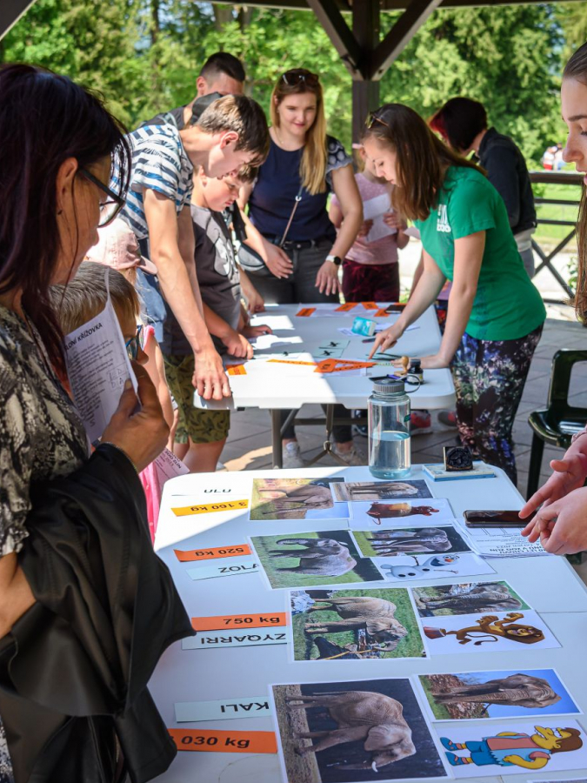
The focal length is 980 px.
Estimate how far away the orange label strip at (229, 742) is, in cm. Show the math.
Endpoints: (173, 739), (276, 742)
True span ≈ 13.3 cm
Span in the image = √((276 − 173)² + (742 − 739)²) = 103 px
Depth = focal length × true span ÷ span in the image = 980 × 13.3 ÷ 103 = 126.5 cm
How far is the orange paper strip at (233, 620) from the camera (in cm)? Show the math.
Endpoints: (192, 624), (286, 618)
True span ≈ 15.1 cm
Span in the image = √((286 − 192)² + (624 − 618)²) = 94 px
Depth = focal length × true span ÷ span in the image = 980 × 15.1 ÷ 94 = 157.4 cm
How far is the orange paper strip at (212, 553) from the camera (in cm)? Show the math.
Endpoints: (175, 556), (251, 549)
True span ≈ 14.3 cm
Span in the image = √((251 − 175)² + (556 − 549)²) = 76 px
Depth = focal length × true span ÷ span in the image = 980 × 14.3 ÷ 76 = 184.4 cm
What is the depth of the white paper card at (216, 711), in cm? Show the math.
Endpoints: (174, 713), (270, 706)
True span ≈ 13.0 cm
Span in the image = √((270 − 174)² + (713 − 706)²) = 96 px
Depth = focal length × true span ÷ span in the image = 980 × 13.0 ÷ 96 = 132.7 cm
